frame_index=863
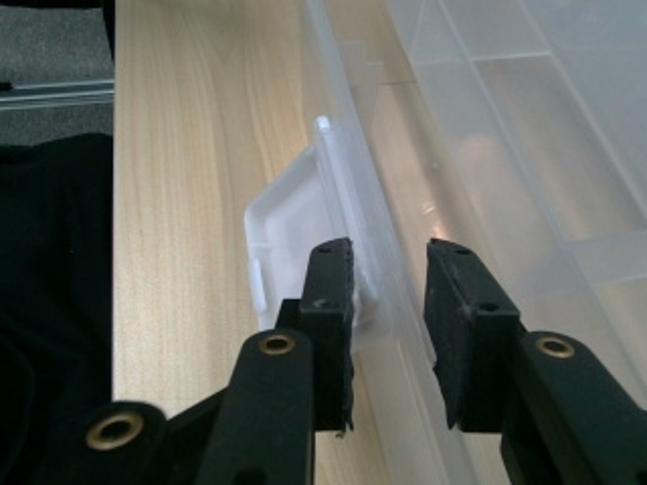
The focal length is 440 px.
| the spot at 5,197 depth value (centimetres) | 30.0 |
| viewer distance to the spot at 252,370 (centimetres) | 6.4 |
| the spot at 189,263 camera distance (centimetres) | 21.6 |
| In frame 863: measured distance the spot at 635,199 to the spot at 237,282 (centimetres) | 22.6 |
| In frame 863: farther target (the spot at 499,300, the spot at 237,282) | spot at 237,282 |
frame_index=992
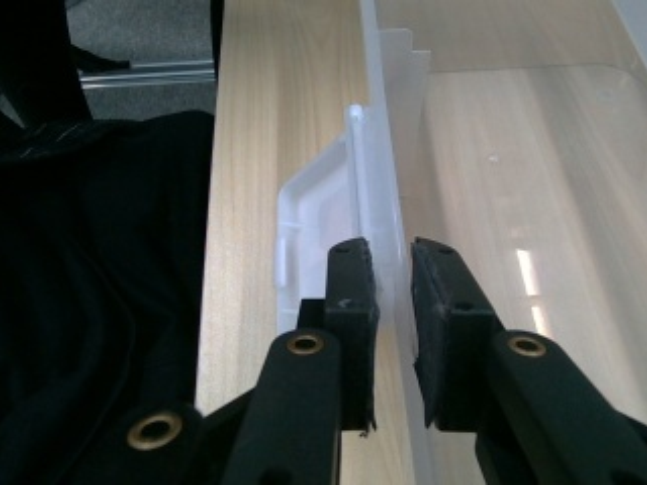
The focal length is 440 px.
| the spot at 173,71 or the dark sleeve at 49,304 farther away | spot at 173,71 |
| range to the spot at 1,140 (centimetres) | 33.0 |
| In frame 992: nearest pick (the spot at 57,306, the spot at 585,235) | spot at 585,235 |
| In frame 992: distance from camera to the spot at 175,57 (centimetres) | 132.5 |
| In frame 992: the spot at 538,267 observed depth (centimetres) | 21.0 |
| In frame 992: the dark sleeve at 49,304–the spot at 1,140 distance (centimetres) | 14.1 |
